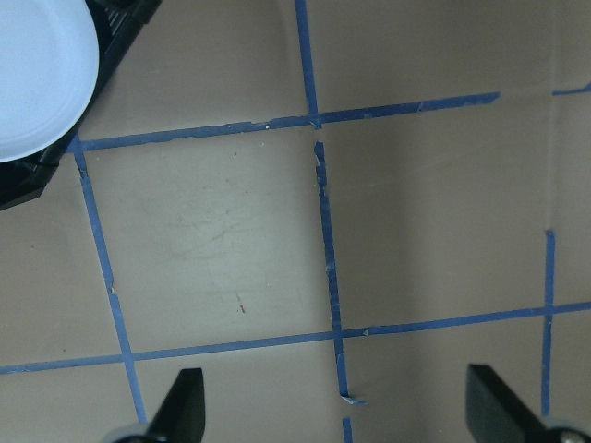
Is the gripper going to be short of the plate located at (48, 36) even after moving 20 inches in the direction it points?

no

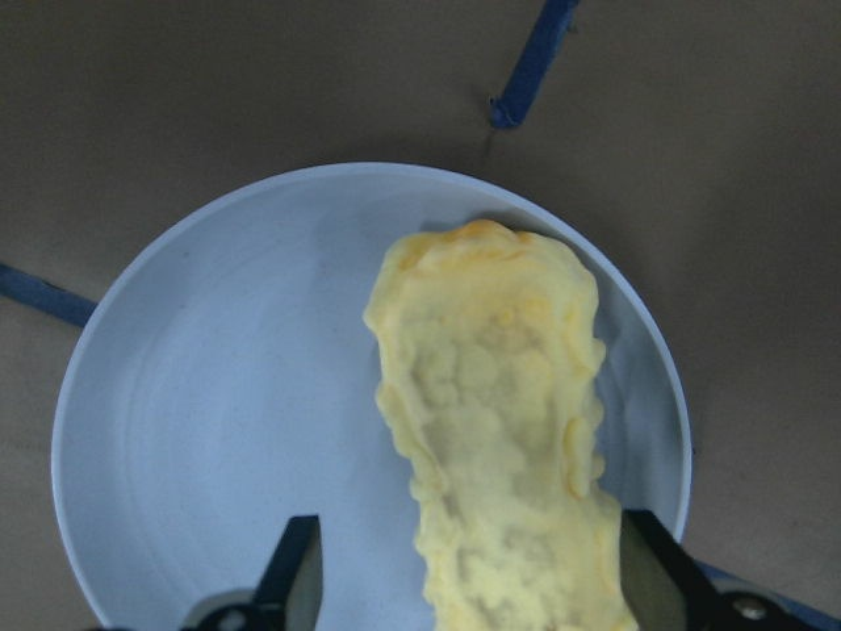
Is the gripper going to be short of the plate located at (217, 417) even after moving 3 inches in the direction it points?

no

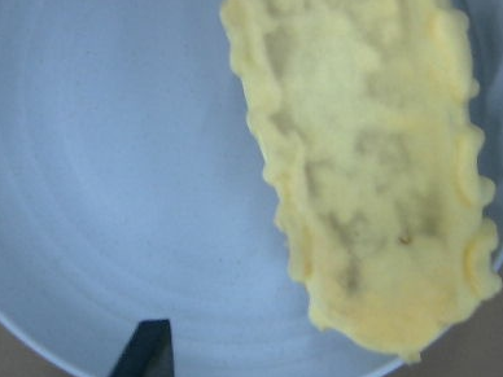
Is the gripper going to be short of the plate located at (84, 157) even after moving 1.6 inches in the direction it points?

yes

